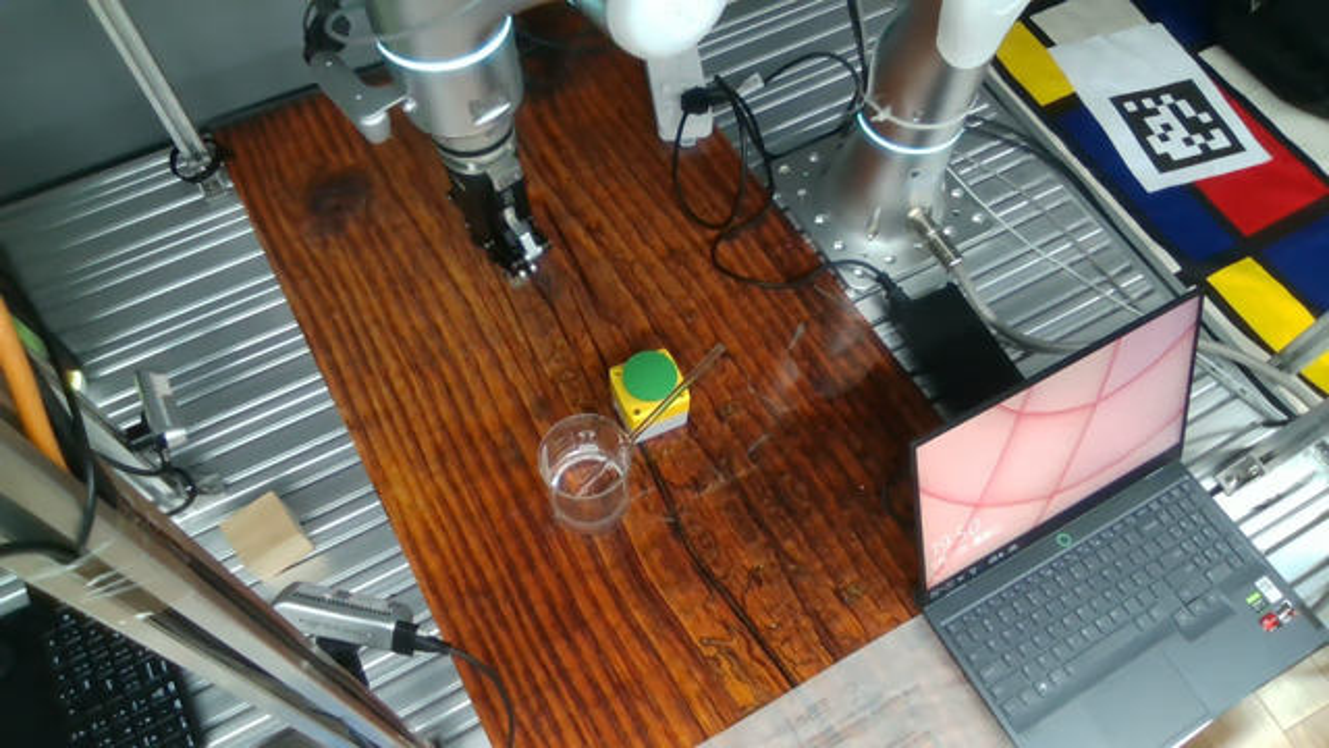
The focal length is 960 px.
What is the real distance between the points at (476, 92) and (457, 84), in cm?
1.7
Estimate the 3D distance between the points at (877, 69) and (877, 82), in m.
0.013
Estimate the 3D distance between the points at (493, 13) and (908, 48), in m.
0.481
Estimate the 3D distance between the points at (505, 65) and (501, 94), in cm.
2.3
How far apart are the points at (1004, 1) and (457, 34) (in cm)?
52.9
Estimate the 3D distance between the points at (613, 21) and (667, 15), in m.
0.035
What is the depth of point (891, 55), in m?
0.999
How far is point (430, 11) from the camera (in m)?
0.640
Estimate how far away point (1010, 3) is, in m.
0.905
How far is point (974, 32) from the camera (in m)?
0.918
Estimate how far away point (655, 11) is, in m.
0.612
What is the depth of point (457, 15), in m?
0.650
